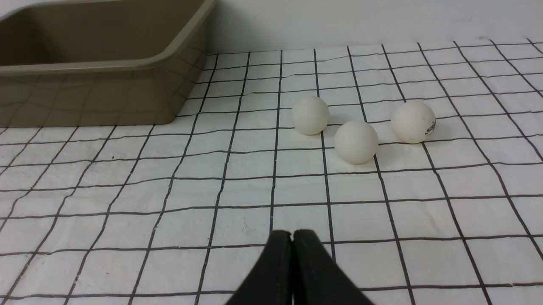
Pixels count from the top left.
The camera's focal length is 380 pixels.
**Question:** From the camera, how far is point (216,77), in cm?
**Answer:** 52.3 cm

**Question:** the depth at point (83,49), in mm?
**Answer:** 578 mm

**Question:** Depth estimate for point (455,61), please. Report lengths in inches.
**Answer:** 19.3 in

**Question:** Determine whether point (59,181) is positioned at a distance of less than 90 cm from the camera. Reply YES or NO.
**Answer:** YES

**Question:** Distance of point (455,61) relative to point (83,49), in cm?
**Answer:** 52.6 cm

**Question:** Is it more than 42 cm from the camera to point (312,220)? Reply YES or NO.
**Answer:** NO

